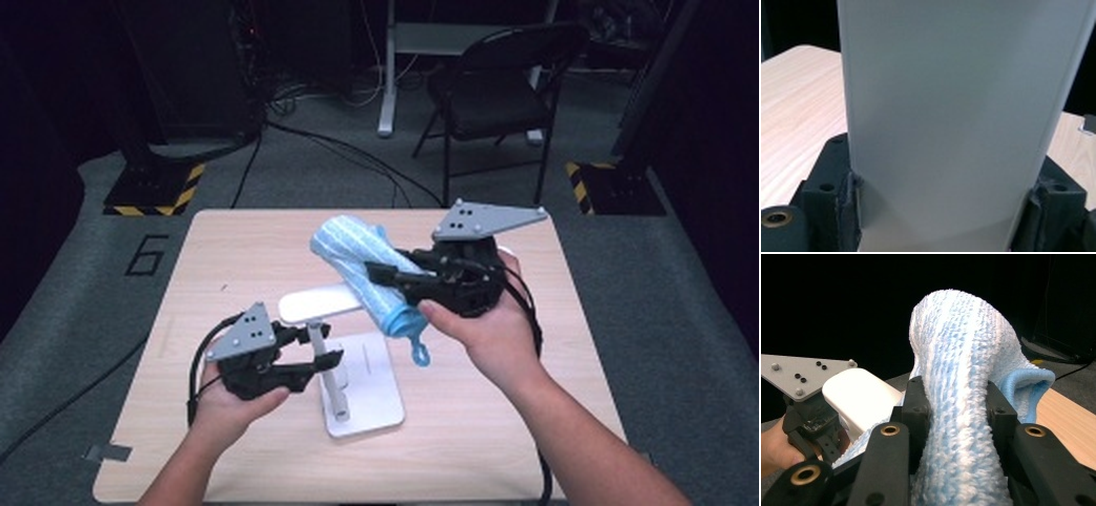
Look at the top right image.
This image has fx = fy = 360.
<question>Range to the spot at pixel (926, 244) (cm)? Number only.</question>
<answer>9.0</answer>
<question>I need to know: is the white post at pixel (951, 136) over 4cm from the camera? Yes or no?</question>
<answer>yes</answer>
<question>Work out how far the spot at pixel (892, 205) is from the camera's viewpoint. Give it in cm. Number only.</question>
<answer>8.4</answer>
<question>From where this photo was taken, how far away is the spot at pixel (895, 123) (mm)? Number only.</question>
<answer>73</answer>
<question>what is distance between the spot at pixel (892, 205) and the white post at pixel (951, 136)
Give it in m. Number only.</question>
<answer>0.024</answer>
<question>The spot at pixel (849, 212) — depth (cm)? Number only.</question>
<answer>8.0</answer>
